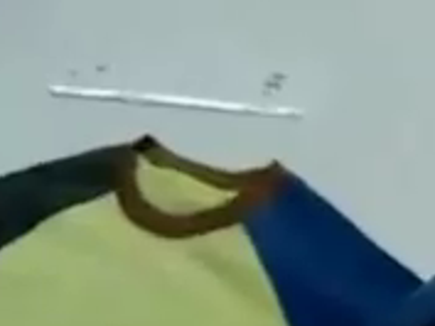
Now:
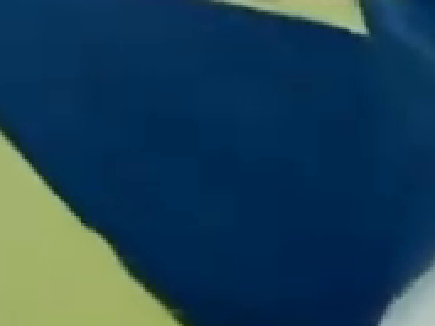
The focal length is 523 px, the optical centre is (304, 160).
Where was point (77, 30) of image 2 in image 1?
[59, 307]
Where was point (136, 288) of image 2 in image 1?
out of view
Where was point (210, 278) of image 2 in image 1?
out of view
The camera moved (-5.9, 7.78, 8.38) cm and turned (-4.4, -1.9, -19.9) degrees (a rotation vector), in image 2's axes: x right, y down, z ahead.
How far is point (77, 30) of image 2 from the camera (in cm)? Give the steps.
Match in image 1: (59, 307)
Lens distortion: too large to triangulate
Estimated depth ≈ 23.0 cm
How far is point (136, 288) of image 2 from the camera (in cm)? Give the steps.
Match in image 1: out of view, so can't triangulate
Estimated depth ≈ 15.2 cm
